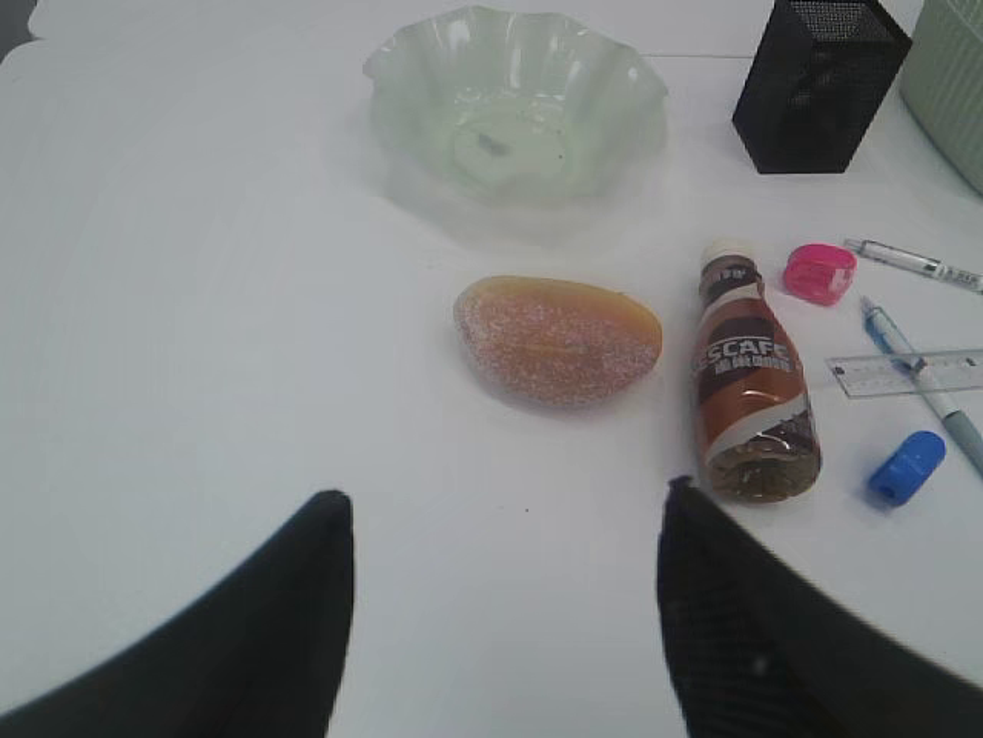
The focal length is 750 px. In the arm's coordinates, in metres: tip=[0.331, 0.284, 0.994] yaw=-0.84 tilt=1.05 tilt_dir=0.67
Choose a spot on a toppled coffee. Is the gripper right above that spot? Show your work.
Toppled coffee: pixel (748, 386)
Where the gripper would land: below the image
Error right in the image ~ 0.147 m
Error up in the image ~ 0.174 m
Image right, in the arm's axes = (cos(yaw), sin(yaw)) = (cos(-0.84), sin(-0.84)) = (0.667, -0.745)
Image up, in the arm's axes = (-sin(yaw), cos(yaw)) = (0.745, 0.667)
Move = error right * image right + error up * image up = 0.147 * (0.667, -0.745) + 0.174 * (0.745, 0.667) = (0.228, 0.007) m
New position = tip + move = (0.331, 0.284) + (0.228, 0.007) = (0.559, 0.291) m
Length of the move = sqrt(0.228**2 + 0.007**2) = 0.228 m
Lined up (within 0.02 m)? 0.228 >= 0.02, so no
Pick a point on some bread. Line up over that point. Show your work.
Bread: pixel (558, 339)
Where the gripper would land: below the image
Error right in the image ~ 0.051 m
Error up in the image ~ 0.196 m
Image right, in the arm's axes = (cos(yaw), sin(yaw)) = (cos(-0.84), sin(-0.84)) = (0.667, -0.745)
Image up, in the arm's axes = (-sin(yaw), cos(yaw)) = (0.745, 0.667)
Move = error right * image right + error up * image up = 0.051 * (0.667, -0.745) + 0.196 * (0.745, 0.667) = (0.180, 0.093) m
New position = tip + move = (0.331, 0.284) + (0.180, 0.093) = (0.511, 0.377) m
Length of the move = sqrt(0.180**2 + 0.093**2) = 0.203 m
Lined up before the move (within 0.02 m)? 0.203 >= 0.02, so no
